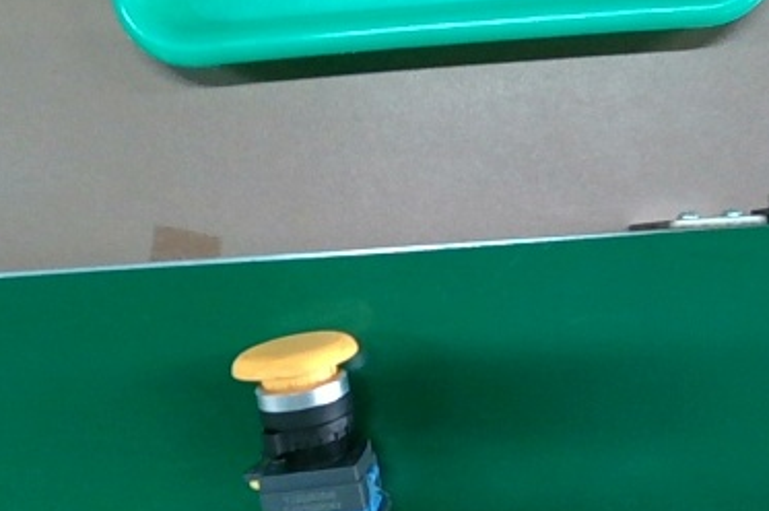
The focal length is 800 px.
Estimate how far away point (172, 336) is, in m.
0.268
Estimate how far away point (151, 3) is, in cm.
30.6
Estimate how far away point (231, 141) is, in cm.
33.0
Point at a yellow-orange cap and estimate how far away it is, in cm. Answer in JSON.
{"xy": [302, 361], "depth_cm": 24.3}
